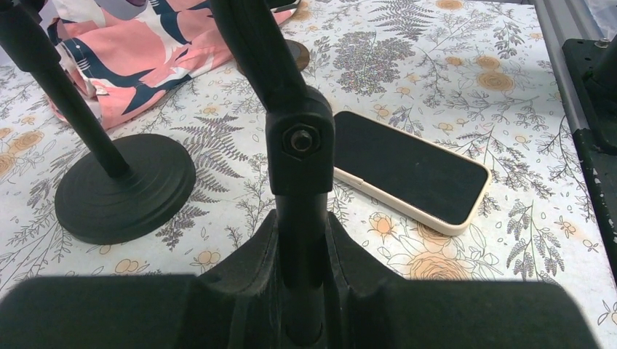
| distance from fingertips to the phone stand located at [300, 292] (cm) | 4.0 |
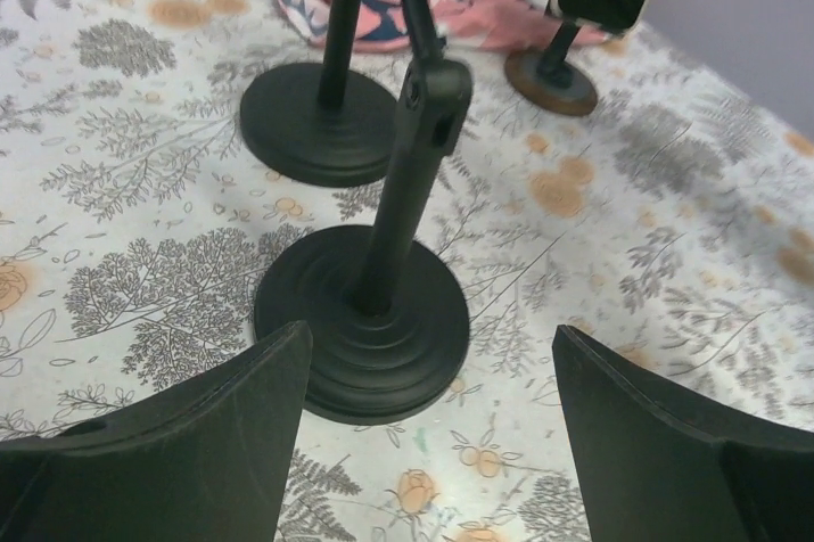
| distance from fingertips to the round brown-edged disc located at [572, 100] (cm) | 35.6 |
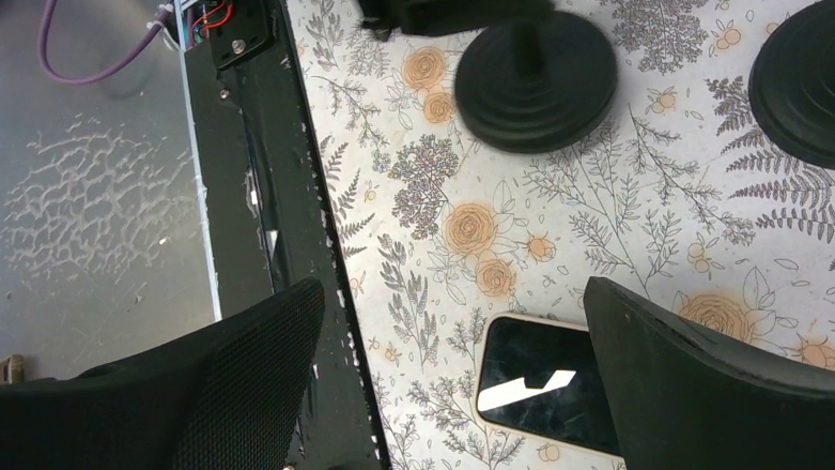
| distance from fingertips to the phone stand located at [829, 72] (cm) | 27.7 |
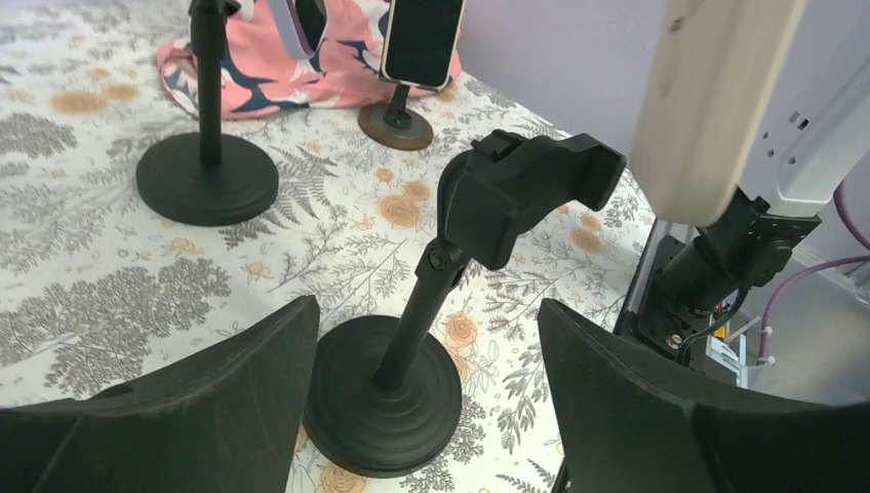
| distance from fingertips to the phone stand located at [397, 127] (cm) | 41.6 |
